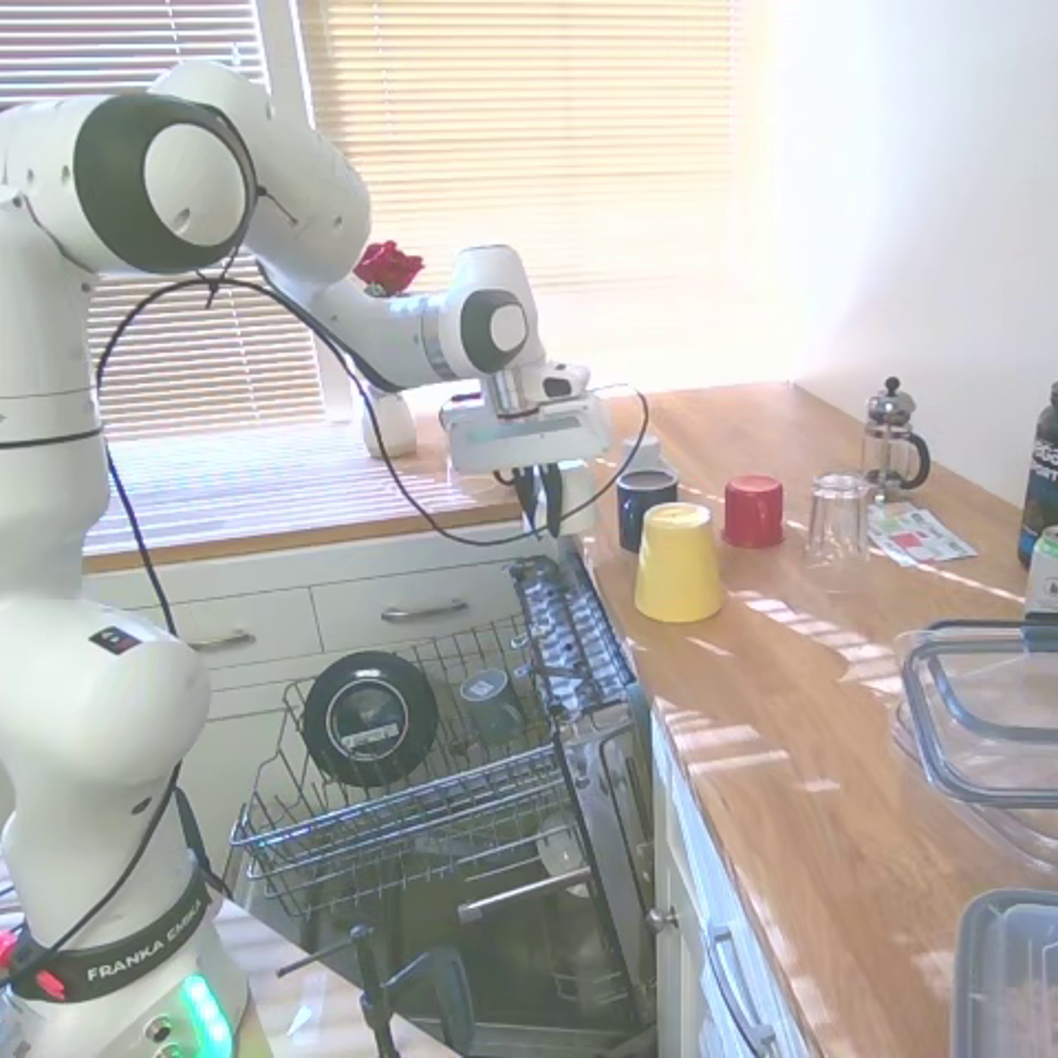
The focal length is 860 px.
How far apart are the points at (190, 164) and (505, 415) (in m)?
0.526
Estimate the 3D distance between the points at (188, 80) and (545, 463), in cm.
55.0
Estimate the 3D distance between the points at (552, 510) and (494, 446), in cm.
10.5
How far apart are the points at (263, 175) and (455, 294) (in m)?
0.276
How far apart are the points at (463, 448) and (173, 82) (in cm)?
51.8
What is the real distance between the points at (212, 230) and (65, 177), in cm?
8.2
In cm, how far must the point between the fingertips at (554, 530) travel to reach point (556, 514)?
2.9
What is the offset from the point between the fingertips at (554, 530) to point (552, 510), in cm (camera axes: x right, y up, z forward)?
-0.2, 2.4, -2.3
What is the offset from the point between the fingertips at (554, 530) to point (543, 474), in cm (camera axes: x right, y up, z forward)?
-1.2, 6.7, -4.0
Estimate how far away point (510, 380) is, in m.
0.966
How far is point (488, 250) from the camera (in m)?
0.920
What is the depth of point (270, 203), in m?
0.629
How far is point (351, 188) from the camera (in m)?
0.681
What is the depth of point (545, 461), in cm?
103.3
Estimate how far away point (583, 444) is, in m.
1.006
